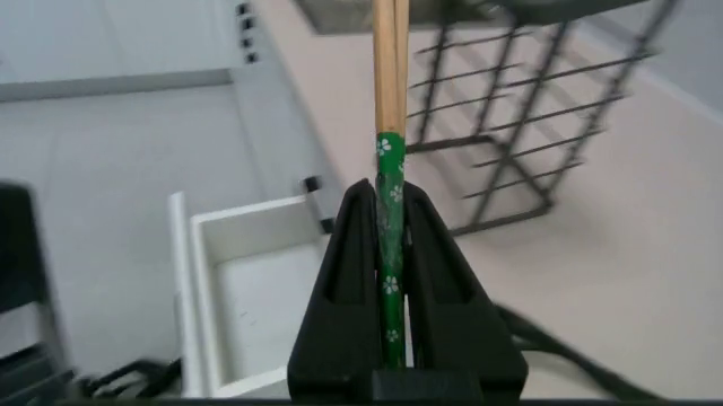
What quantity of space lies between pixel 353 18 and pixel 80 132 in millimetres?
1462

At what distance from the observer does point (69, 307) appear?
1018 millimetres

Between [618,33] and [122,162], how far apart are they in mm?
1571

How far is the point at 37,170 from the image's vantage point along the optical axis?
138.0cm

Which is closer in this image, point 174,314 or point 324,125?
point 324,125

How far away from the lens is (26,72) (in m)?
1.562

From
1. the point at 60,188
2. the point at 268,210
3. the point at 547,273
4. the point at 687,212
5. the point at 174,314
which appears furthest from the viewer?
the point at 60,188

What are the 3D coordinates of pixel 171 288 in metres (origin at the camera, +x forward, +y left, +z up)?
(1.066, 0.539, -0.243)

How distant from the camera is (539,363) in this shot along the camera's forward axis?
10.19 inches

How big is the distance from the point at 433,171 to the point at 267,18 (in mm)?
414

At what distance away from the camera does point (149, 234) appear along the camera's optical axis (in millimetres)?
1188

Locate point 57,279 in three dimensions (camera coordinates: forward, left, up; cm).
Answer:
(108.1, 88.3, -22.0)

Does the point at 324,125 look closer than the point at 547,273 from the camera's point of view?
No

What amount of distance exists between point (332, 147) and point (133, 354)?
2.923ft

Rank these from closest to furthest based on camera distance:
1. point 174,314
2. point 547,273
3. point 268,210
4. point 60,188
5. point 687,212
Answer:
1. point 547,273
2. point 687,212
3. point 268,210
4. point 174,314
5. point 60,188

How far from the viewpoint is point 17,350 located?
34.3 centimetres

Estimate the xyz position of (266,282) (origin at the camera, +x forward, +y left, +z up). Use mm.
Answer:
(733, 182, -156)

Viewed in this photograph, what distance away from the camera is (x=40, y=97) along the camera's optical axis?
1.649m

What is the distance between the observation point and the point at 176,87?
1.738 metres

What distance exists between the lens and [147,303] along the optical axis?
102.9cm

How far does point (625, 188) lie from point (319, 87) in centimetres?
37.6

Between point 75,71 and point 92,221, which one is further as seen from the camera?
point 75,71

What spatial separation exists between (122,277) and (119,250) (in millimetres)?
108
